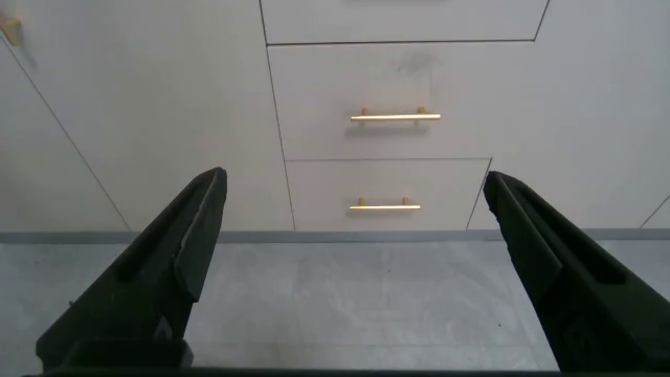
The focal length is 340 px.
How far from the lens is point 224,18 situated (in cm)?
48.7

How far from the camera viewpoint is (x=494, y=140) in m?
0.65

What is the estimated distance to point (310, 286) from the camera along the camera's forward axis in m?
0.80

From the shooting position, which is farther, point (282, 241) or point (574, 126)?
point (282, 241)

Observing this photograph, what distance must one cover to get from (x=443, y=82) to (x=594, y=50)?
0.23 meters

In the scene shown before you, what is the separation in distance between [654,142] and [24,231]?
56.41 inches

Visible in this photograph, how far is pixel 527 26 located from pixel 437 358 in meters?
0.61

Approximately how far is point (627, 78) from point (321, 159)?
0.54 meters

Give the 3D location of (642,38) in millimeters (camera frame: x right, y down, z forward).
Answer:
(470, -227, 516)

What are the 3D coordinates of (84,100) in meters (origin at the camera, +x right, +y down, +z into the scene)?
(-0.424, -0.148, 0.572)

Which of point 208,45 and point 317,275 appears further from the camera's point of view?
point 317,275

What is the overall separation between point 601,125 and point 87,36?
2.874 feet

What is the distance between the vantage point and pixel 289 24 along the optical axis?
49.8cm

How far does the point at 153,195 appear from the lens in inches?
29.24

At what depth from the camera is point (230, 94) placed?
0.57 meters

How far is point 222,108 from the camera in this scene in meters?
0.59

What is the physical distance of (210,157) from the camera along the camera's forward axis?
0.67 m

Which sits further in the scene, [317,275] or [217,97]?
[317,275]

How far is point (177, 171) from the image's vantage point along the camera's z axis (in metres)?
0.69

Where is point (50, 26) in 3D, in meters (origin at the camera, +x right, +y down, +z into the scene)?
(-0.411, -0.232, 0.488)

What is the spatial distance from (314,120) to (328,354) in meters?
0.47
